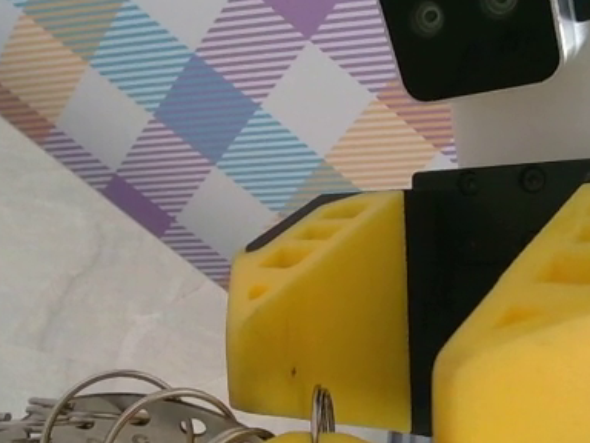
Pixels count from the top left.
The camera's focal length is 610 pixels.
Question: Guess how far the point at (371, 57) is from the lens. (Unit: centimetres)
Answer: 60.6

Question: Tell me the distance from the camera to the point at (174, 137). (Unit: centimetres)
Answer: 68.3

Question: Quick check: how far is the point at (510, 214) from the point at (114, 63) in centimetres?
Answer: 60.1

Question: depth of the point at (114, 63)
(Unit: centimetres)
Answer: 66.4

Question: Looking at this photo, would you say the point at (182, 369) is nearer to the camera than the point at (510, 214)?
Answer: no

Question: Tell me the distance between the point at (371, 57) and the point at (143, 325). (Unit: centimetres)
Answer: 33.9

